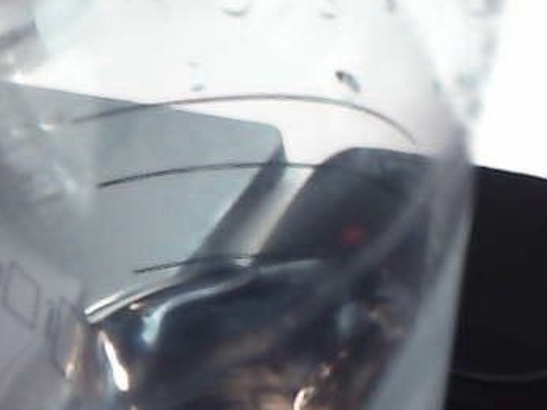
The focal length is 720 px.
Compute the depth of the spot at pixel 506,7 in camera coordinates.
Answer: 33.0 cm
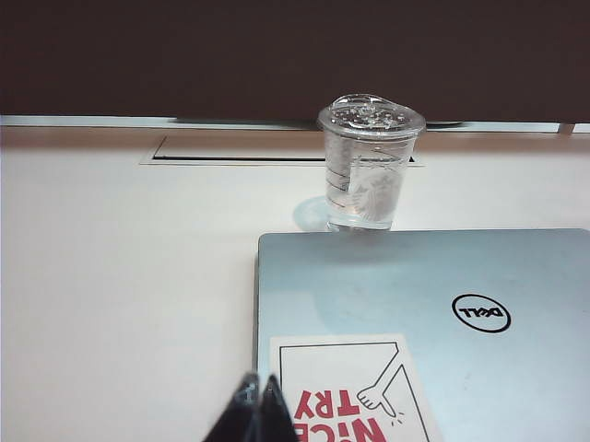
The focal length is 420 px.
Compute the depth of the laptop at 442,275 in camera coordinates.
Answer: 34.5 cm
